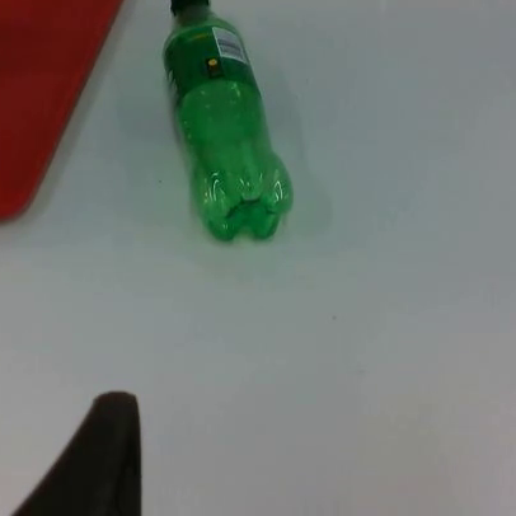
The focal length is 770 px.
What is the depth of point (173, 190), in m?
0.525
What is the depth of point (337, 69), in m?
0.600
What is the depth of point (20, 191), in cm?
52.1
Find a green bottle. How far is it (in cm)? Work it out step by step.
Location: (240, 179)
Opposite edges: (179, 125), (261, 97)
Span in pixels = sqrt((261 - 179)**2 + (125 - 97)**2) = 87 px
Actual span ~ 5.7 cm
Distance from the camera = focal length * actual span / span in pixels = 770 * 5.7 / 87 = 50.4 cm
